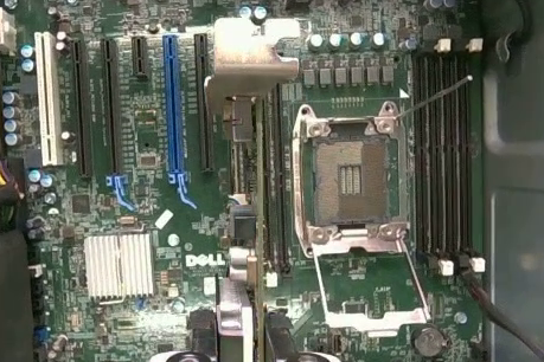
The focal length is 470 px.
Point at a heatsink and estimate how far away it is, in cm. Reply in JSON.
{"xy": [119, 265], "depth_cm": 31.5}
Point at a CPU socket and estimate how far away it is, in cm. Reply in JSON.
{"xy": [351, 178], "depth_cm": 31.6}
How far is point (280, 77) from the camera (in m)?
0.133
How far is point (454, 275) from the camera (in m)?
0.318
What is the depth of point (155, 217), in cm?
31.9
